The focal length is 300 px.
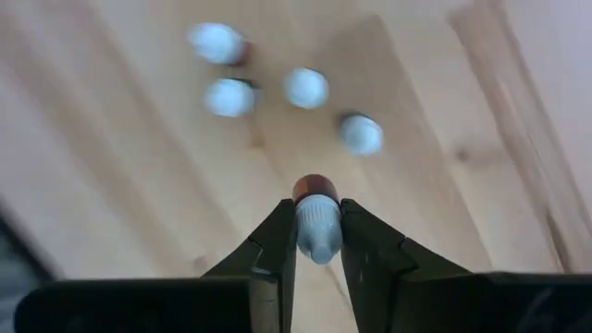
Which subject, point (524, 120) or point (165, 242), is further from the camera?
point (165, 242)

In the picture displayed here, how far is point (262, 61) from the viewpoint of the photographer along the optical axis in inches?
6.61

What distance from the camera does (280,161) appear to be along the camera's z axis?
0.600 ft

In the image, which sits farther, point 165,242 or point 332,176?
point 165,242

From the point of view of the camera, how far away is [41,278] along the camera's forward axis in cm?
22.2

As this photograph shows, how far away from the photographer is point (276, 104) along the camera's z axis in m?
0.17

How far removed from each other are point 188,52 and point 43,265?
0.628 feet

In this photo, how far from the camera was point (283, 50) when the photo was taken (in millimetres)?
166

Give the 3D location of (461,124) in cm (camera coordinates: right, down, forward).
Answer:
(9.4, -2.4, 16.8)

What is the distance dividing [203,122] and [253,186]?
0.161 ft

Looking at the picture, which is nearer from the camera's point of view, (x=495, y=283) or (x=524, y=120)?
(x=495, y=283)

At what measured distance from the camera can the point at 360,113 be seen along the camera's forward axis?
0.17 m

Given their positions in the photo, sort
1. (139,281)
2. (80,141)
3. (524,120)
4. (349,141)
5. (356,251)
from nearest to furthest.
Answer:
(139,281) → (356,251) → (349,141) → (524,120) → (80,141)

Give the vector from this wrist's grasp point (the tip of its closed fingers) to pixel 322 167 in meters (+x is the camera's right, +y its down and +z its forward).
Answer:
(0.006, -0.018, 0.073)

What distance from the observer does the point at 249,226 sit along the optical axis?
19.6cm

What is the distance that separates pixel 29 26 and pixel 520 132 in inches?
11.31

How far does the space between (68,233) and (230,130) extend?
0.14 m

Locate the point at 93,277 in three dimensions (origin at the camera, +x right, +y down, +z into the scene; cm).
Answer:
(-14.6, 8.1, 21.8)

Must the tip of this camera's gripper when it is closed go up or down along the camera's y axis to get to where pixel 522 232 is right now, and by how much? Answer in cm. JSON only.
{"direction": "down", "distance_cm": 2.2}

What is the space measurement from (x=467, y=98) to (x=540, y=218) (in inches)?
3.48

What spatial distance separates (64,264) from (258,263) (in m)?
0.23

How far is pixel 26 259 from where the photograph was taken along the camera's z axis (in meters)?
0.22

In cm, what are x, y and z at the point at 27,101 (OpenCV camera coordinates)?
(-16.6, -4.1, 18.6)

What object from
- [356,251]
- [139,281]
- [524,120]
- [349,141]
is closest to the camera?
[139,281]

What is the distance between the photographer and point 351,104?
6.71 inches

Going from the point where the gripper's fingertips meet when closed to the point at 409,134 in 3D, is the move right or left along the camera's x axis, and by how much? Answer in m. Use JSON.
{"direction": "right", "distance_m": 0.055}

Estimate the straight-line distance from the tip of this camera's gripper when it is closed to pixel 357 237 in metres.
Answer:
0.03
